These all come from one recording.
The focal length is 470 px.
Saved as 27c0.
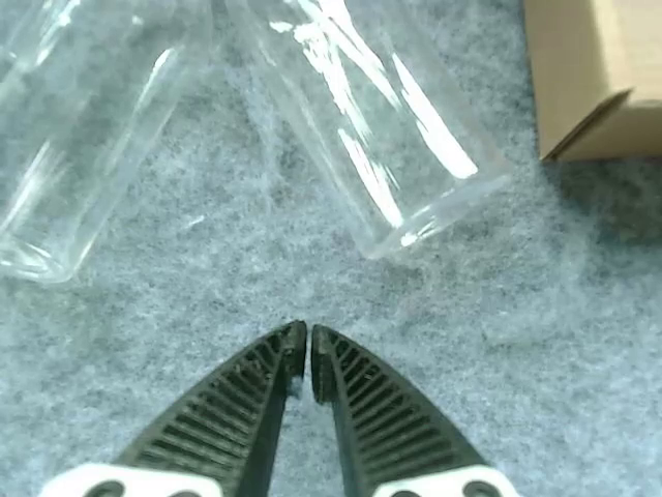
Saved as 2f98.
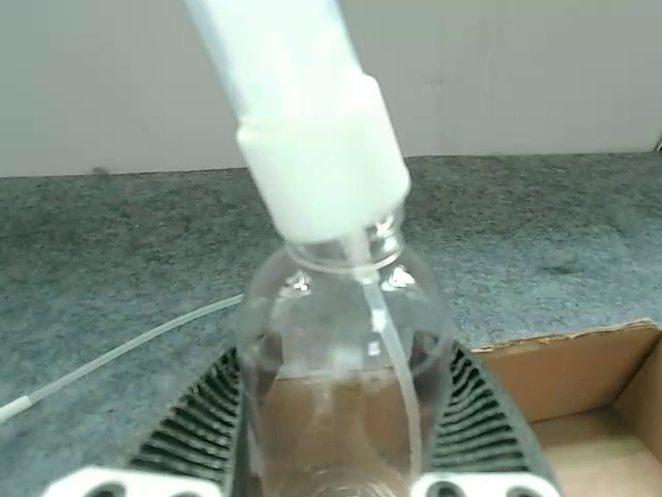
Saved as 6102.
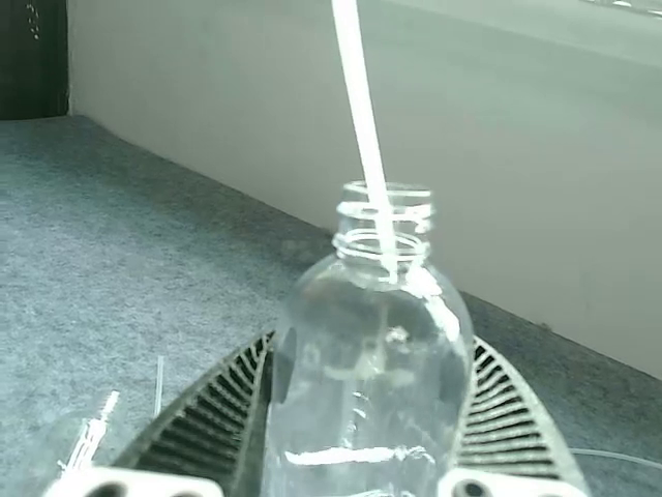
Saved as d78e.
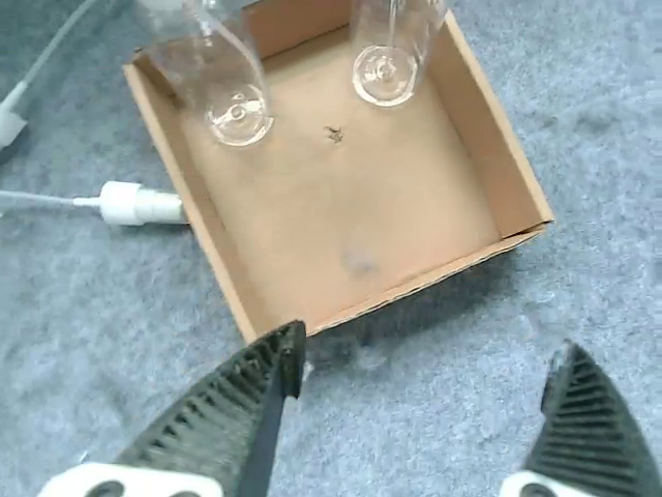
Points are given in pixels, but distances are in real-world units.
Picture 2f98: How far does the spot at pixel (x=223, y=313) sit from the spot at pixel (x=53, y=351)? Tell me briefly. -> I get 68 millimeters.
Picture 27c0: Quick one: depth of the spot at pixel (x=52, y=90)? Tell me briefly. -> I'd say 156 millimeters.
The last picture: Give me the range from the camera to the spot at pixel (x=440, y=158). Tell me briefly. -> Roughly 264 millimeters from the viewpoint.
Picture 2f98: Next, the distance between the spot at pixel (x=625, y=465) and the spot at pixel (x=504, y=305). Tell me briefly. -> roughly 82 millimeters
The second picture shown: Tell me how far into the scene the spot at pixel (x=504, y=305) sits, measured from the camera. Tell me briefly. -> Somewhere near 225 millimeters.
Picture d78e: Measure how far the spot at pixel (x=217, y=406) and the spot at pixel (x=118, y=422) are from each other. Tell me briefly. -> Close to 186 millimeters.
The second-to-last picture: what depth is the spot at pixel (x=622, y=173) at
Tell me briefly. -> 395 millimeters.
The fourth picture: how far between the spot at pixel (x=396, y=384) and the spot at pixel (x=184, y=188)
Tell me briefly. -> 147 millimeters or so.
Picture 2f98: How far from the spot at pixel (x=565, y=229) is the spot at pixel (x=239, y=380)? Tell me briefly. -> Roughly 246 millimeters in a straight line.
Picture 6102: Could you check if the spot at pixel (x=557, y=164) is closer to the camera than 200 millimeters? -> Nope.
